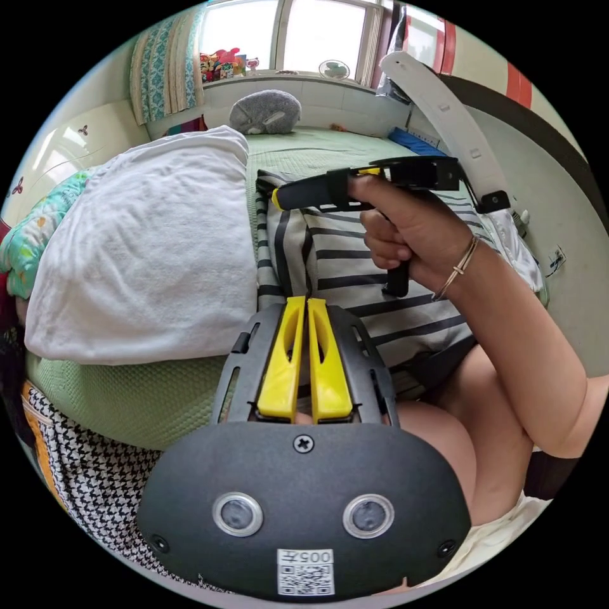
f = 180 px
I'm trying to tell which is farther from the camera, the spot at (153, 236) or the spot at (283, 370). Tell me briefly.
My answer is the spot at (153, 236).
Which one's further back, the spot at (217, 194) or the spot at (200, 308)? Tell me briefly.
The spot at (217, 194) is farther.
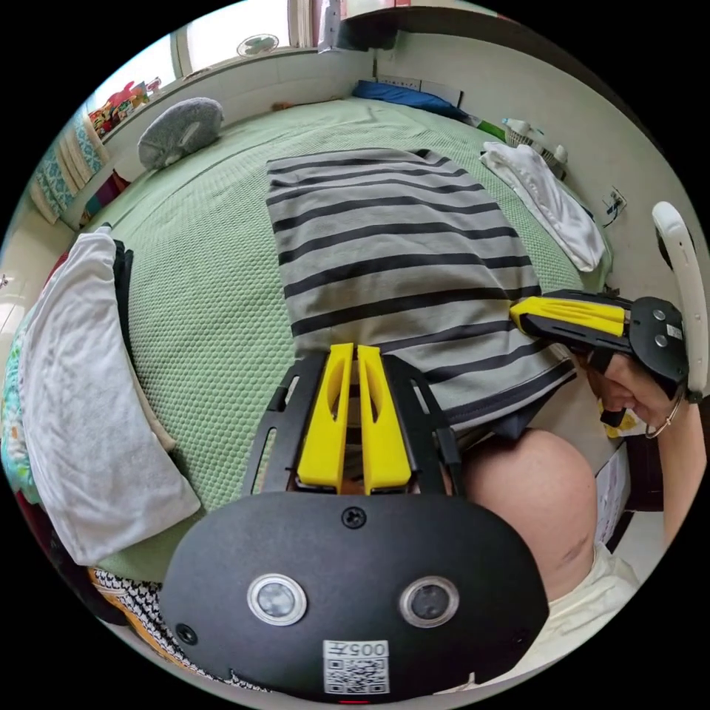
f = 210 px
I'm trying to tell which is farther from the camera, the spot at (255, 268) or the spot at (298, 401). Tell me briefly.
My answer is the spot at (255, 268).
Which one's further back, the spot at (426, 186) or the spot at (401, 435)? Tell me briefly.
The spot at (426, 186) is farther.
